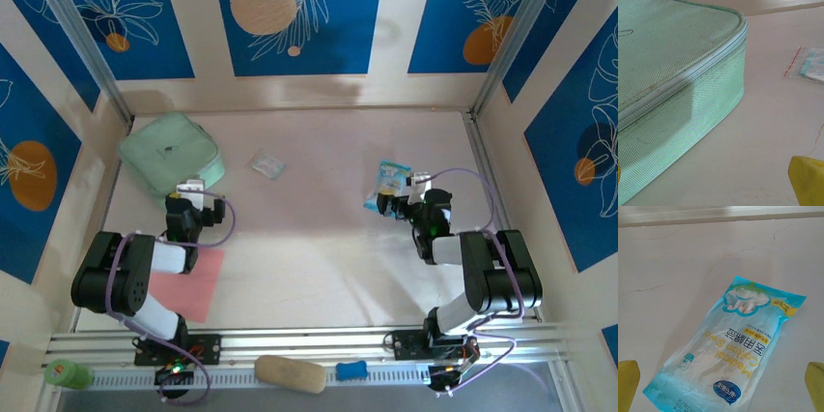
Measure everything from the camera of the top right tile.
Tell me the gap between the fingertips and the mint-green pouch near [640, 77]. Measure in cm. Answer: It measures 7.2 cm.
